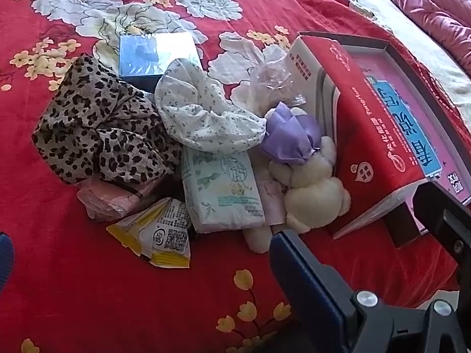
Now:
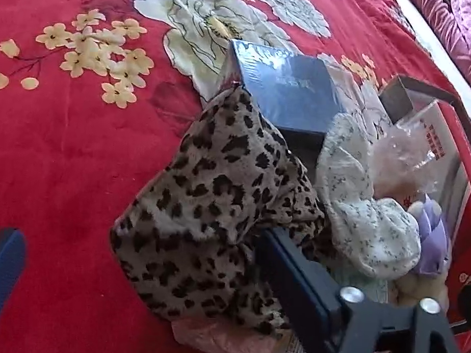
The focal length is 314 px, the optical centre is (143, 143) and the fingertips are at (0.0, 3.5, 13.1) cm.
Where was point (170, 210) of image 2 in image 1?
[55, 116]
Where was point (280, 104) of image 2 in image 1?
[143, 65]
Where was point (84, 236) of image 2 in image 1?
[37, 161]
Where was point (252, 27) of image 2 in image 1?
[164, 26]
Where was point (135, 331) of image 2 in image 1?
[64, 212]
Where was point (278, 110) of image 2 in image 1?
[140, 69]
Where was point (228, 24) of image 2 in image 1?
[144, 28]
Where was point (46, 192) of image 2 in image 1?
[15, 140]
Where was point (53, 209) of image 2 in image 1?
[19, 149]
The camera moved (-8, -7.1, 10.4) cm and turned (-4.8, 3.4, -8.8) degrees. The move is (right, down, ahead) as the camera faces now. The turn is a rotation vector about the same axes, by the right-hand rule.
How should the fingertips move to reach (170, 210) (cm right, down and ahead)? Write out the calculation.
Match in image 1: (55, 116)
Lens distortion: small
Without the rotation = (55, 116) rotated by (4.8, -3.4, 8.8) degrees = (41, 73)
Parallax in y = 73 - 210 = -137 px
Pixels from centre = 73 - 143 = -70 px
Depth = (focal length × move down - pixels from centre × move ahead) / parallax = (314 × (-7.1) - (-70) × 10.4) / (-137) = (-2229.4 - (-728)) / (-137) = -1501.4 / (-137) = 11.0 cm
Right of the camera = (x - centre x) × depth / focal length = (170 - 143) × 11.0 / 314 = 0.9 cm
Down from the camera = (y - centre y) × depth / focal length = (210 - 143) × 11.0 / 314 = 2.3 cm
Offset = (right, down, depth) - fingertips = (0.9, 2.3, 11.0) - (0.0, 3.5, 13.1) = (0.9, -1.2, -2.1) cm
Is that point where the fingertips would close? maybe
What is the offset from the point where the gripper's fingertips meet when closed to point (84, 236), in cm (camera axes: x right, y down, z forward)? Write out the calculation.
Match in image 1: (37, 161)
Lens distortion: small
Without the rotation = (37, 161) rotated by (4.8, -3.4, 8.8) degrees = (16, 117)
Parallax in y = 117 - 236 = -119 px
Pixels from centre = 117 - 143 = -26 px
Depth = (focal length × move down - pixels from centre × move ahead) / parallax = (314 × (-7.1) - (-26) × 10.4) / (-119) = (-2229.4 - (-270.4)) / (-119) = -1959 / (-119) = 16.5 cm
Right of the camera ≈ -3.3 cm
Down from the camera ≈ 5.1 cm
Offset = (right, down, depth) - fingertips = (-3.3, 5.1, 16.5) - (0.0, 3.5, 13.1) = (-3.3, 1.6, 3.4) cm
Is that point where the fingertips would close? no
